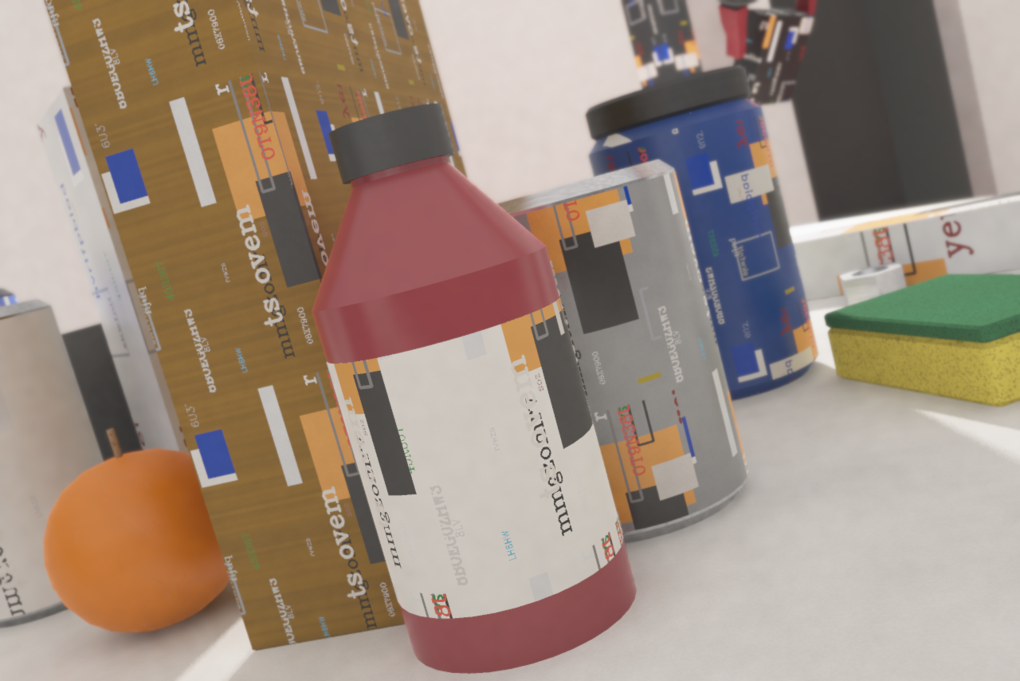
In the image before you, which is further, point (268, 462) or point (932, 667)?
point (268, 462)

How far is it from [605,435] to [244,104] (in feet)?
0.455

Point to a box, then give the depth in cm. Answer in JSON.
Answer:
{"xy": [774, 53], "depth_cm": 92.2}

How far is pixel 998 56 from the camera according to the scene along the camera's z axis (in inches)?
118.05

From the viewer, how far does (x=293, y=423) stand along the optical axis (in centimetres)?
29.0

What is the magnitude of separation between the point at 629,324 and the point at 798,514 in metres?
0.074

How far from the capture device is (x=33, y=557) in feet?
1.300

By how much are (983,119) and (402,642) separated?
3217 mm

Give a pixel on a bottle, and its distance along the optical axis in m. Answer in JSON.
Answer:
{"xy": [464, 408], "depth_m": 0.240}

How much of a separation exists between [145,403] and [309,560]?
174 millimetres

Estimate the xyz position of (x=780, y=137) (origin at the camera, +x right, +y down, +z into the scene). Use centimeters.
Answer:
(88.3, -66.2, 331.9)

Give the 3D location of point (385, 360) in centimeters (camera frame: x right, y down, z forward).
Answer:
(-3.0, 0.5, 24.1)

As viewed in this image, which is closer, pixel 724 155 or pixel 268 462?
pixel 268 462

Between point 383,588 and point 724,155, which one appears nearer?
point 383,588

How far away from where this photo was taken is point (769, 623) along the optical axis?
237 millimetres

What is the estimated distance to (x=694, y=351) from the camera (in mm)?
309

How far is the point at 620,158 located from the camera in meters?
0.438

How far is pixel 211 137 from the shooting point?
0.913 feet

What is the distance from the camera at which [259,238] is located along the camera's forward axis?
281 mm
